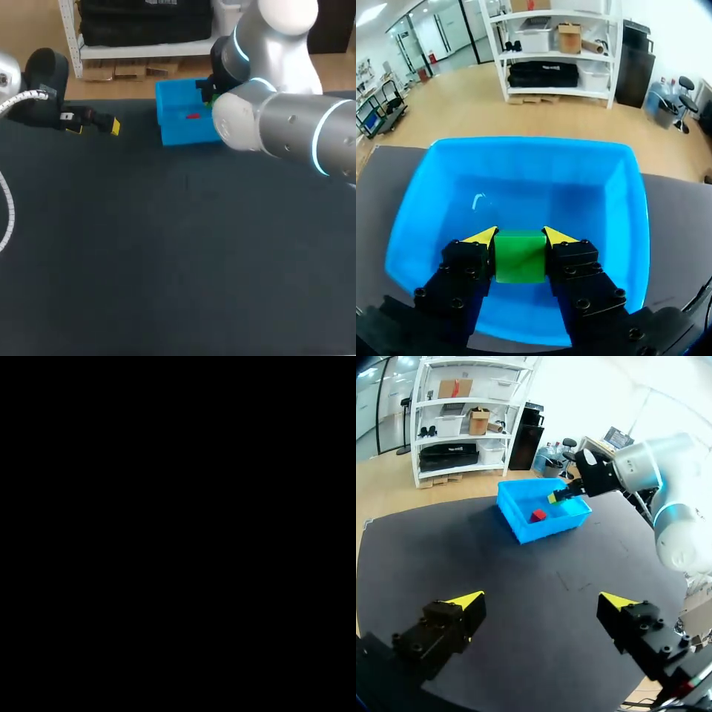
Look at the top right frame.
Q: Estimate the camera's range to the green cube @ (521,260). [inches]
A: Estimated at 3.5 inches.
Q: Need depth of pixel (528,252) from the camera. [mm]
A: About 89 millimetres from the camera.
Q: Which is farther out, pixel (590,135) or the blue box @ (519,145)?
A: Pixel (590,135) is more distant.
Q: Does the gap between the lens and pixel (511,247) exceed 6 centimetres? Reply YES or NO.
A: YES.
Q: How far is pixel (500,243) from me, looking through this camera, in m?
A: 0.089 metres from the camera.
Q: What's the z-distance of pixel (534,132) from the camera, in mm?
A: Roughly 1265 millimetres.
